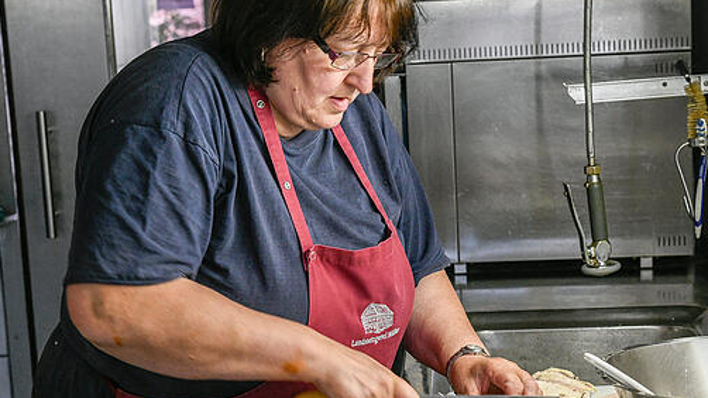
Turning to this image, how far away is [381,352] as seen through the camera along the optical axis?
1.58 m

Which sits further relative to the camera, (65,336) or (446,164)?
(446,164)

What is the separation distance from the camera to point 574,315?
2.16 meters

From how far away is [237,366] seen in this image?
1.27 metres

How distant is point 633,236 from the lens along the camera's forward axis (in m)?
2.39

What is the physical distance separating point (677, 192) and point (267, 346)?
138 centimetres

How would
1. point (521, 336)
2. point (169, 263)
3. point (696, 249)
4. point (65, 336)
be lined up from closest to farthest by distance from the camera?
point (169, 263)
point (65, 336)
point (521, 336)
point (696, 249)

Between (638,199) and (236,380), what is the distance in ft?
4.16

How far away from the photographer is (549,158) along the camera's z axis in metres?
2.43

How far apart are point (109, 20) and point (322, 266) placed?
141cm

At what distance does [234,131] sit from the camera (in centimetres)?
141

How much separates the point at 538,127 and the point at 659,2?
0.36 m

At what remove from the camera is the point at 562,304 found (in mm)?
2266

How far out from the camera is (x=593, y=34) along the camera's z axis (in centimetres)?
233

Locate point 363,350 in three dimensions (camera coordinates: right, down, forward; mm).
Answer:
(13, 207, 1544)

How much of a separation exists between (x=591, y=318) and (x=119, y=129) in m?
1.13

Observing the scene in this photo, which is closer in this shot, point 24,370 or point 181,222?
point 181,222

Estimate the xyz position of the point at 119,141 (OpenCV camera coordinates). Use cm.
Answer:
(-27, -6, 130)

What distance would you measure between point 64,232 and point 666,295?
4.56ft

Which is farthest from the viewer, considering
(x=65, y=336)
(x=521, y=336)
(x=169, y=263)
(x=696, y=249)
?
(x=696, y=249)

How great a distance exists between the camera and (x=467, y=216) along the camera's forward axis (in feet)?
8.04

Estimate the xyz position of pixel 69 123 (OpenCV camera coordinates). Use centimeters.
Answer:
(-66, -18, 267)
